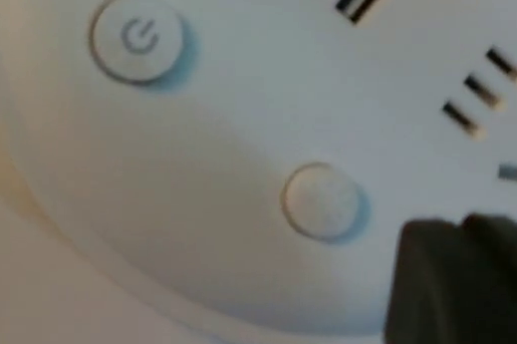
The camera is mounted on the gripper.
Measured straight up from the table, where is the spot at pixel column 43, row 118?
27 millimetres

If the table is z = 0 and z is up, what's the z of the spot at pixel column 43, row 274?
0 millimetres

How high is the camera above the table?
175 millimetres

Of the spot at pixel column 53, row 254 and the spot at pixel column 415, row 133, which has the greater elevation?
The spot at pixel column 415, row 133

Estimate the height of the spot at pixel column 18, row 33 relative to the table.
27 millimetres

